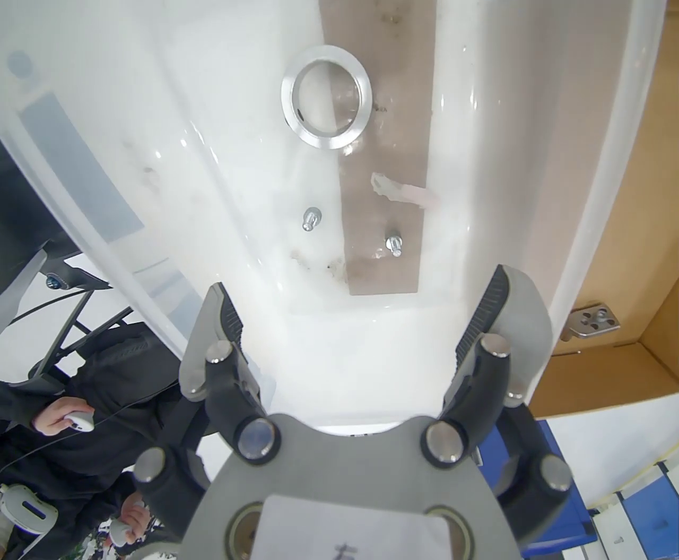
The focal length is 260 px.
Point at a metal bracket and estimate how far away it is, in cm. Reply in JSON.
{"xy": [590, 321], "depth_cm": 22.8}
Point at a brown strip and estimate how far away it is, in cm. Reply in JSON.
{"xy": [382, 158], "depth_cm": 16.7}
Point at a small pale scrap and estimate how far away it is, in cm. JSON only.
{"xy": [406, 193], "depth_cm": 18.1}
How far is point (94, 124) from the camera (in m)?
0.099
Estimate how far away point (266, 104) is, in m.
0.149
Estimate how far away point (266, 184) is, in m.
0.179
